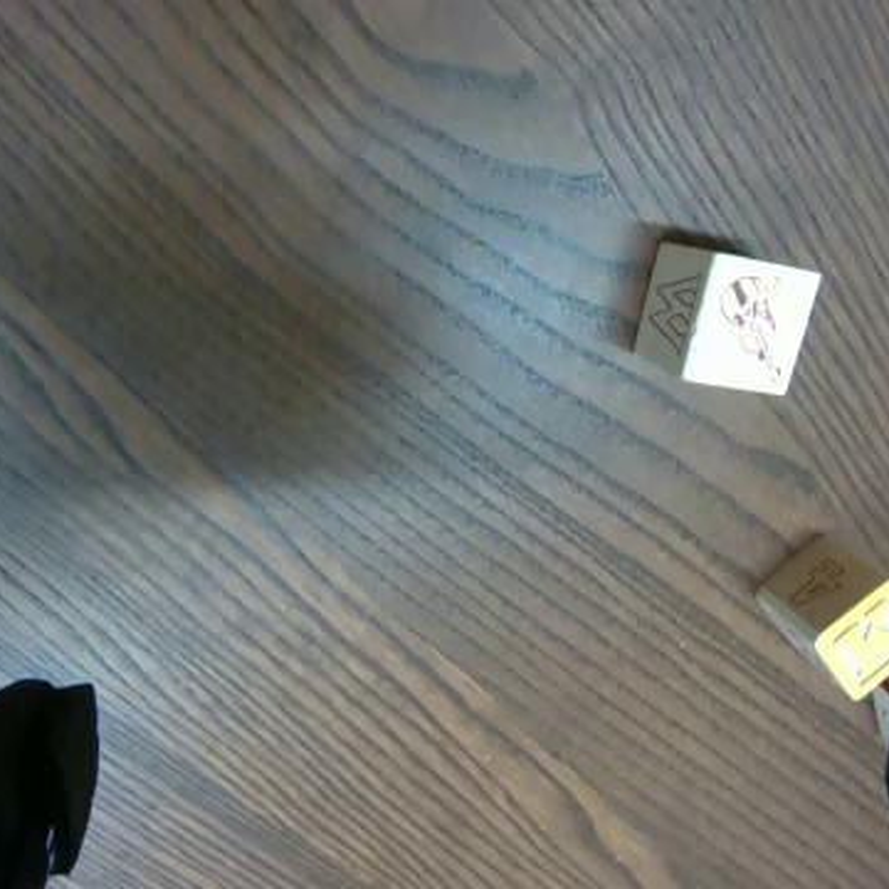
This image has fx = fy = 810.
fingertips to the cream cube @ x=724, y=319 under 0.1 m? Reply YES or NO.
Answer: NO.
